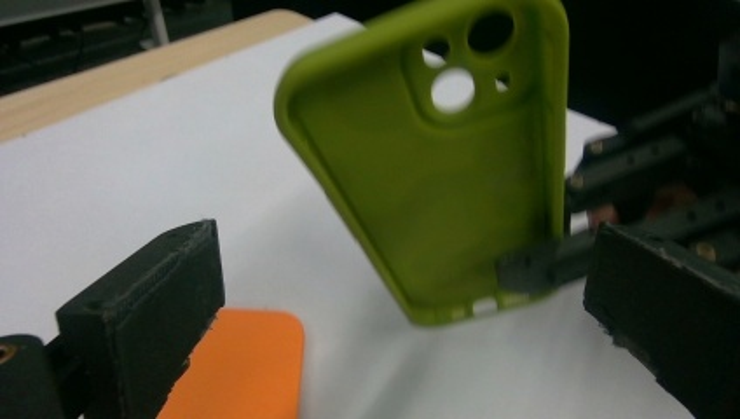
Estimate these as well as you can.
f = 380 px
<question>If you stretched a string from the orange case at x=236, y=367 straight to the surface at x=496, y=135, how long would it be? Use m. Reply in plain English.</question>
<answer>The direct distance between the orange case at x=236, y=367 and the surface at x=496, y=135 works out to 0.160 meters.</answer>
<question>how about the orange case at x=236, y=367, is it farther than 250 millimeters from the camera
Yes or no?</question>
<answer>no</answer>
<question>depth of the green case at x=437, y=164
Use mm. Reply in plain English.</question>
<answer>Along the camera's viewing axis, the green case at x=437, y=164 is 131 millimeters out.</answer>
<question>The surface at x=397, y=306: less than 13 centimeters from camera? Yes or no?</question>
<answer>no</answer>
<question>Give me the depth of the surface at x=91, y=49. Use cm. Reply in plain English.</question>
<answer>The surface at x=91, y=49 has a depth from the camera of 165.1 centimeters.</answer>
